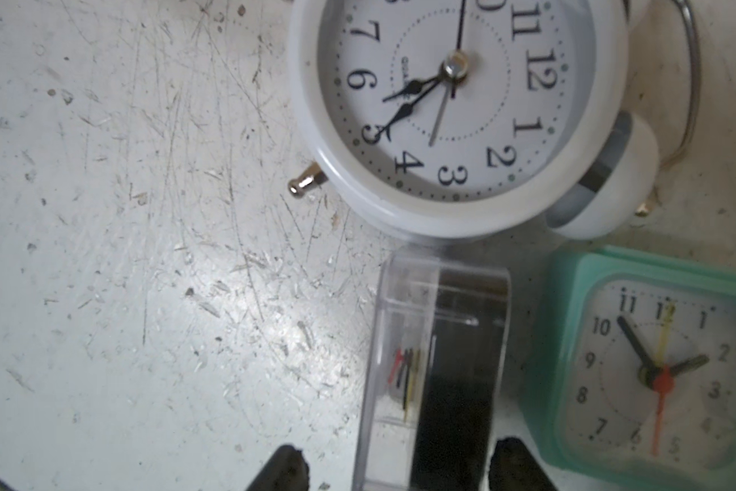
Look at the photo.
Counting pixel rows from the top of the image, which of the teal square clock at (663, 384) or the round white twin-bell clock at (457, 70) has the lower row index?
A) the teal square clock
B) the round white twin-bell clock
B) the round white twin-bell clock
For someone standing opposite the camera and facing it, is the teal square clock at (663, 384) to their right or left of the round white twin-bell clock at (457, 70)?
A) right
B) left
B) left
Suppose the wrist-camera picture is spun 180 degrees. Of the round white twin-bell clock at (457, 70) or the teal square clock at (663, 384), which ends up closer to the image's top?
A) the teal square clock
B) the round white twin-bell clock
A) the teal square clock
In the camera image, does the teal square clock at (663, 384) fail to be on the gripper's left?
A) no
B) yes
B) yes
